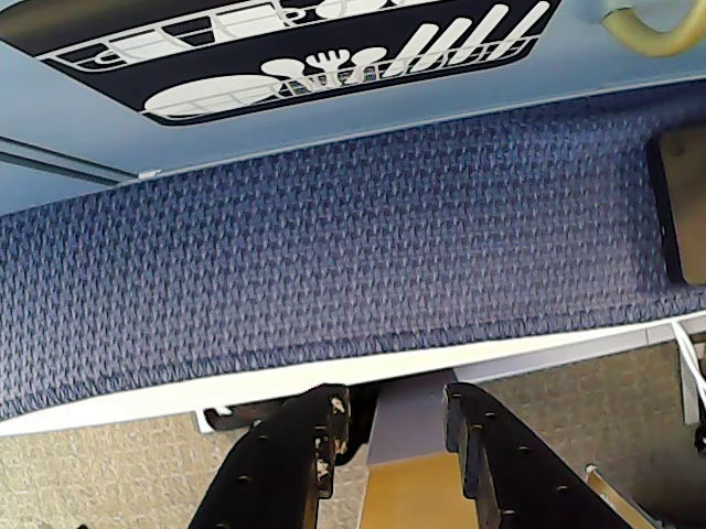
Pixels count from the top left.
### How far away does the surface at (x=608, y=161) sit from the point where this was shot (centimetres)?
38.1 cm

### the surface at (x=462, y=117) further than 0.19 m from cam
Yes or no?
yes

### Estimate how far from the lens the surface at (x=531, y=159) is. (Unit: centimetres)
38.2 cm

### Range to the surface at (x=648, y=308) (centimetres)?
39.2 cm

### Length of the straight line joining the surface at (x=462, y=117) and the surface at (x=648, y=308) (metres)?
0.146 m

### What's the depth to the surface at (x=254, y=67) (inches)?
10.2 in

